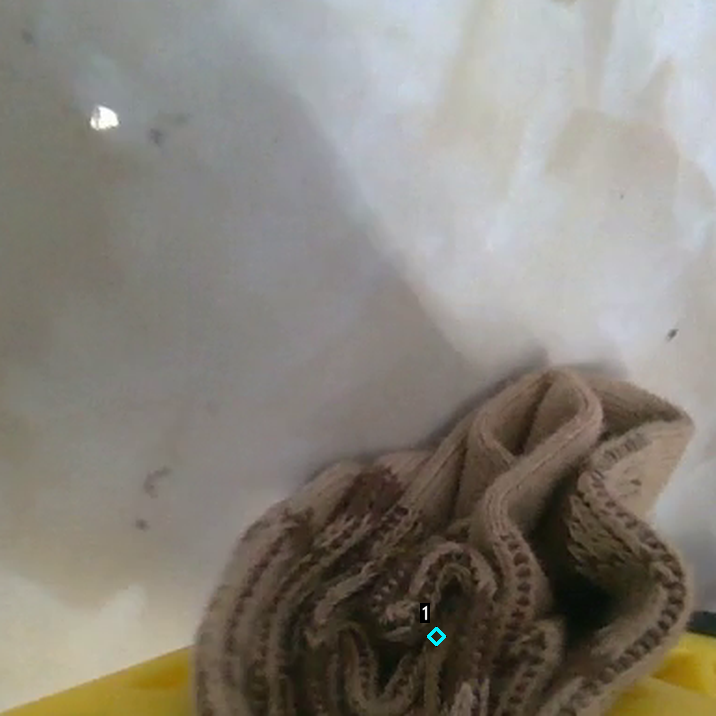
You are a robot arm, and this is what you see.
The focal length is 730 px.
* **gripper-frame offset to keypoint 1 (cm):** 0.5 to the right / 1.8 up / 1.1 back
